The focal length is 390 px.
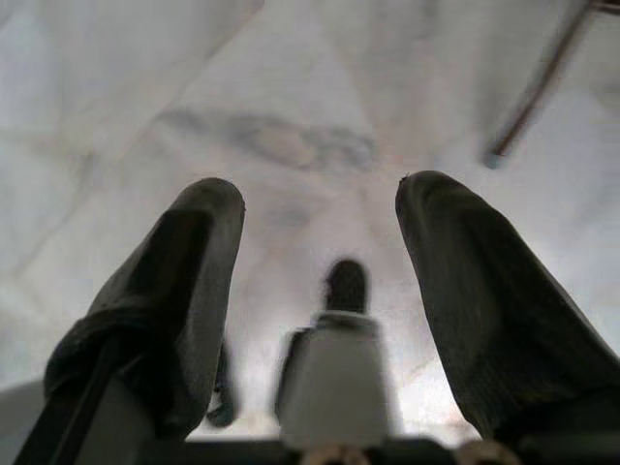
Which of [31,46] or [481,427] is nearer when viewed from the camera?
[481,427]

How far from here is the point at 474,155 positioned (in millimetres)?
594

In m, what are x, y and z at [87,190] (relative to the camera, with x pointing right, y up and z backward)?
(-0.393, 0.067, -0.684)

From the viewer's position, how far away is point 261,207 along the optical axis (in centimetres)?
63.5

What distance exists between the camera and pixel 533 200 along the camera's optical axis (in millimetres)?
585

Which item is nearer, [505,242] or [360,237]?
[505,242]

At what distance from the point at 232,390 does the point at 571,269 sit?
56.7cm

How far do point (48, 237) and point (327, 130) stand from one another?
529 millimetres

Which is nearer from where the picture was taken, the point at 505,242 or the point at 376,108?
the point at 505,242

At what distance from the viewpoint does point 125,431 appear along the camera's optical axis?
0.216 feet

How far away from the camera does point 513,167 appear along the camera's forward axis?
1.924 feet

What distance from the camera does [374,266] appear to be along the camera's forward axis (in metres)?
0.615

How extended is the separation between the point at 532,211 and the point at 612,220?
11.6 centimetres

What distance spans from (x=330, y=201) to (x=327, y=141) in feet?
0.316

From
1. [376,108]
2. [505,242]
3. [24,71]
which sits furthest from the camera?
[24,71]

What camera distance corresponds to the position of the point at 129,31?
29.29 inches

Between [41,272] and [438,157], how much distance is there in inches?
28.00

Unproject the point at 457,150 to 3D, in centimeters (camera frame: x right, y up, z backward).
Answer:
(22.9, 12.0, -59.7)

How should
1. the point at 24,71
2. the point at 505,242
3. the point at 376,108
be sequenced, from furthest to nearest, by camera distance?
1. the point at 24,71
2. the point at 376,108
3. the point at 505,242

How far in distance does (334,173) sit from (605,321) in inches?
18.40

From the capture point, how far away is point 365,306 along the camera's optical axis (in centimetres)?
61.5

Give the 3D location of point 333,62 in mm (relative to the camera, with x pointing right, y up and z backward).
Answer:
(39, 267, -623)

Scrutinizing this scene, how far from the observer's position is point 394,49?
2.004 feet
